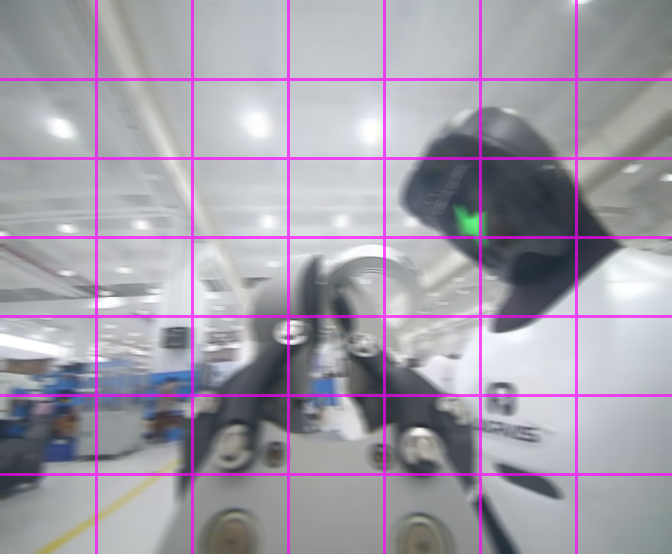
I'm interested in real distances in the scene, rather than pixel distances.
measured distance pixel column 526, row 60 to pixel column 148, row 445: 9.64 meters
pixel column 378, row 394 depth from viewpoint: 0.08 meters
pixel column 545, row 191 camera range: 0.27 meters
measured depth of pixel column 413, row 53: 3.33 meters
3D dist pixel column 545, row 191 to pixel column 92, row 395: 6.82 meters
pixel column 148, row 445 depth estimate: 4.93 meters
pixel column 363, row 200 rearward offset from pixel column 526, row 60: 2.21 meters
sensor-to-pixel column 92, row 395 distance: 4.54 meters
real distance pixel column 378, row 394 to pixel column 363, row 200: 5.90 meters
